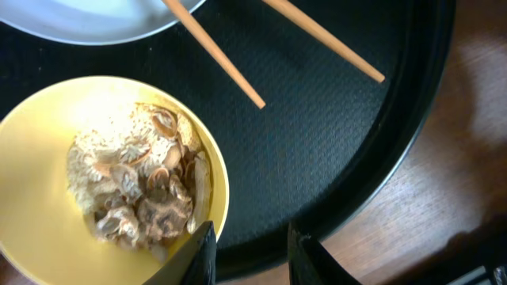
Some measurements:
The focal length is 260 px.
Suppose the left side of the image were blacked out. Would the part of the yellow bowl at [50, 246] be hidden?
Yes
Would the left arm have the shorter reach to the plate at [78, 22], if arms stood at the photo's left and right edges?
Yes
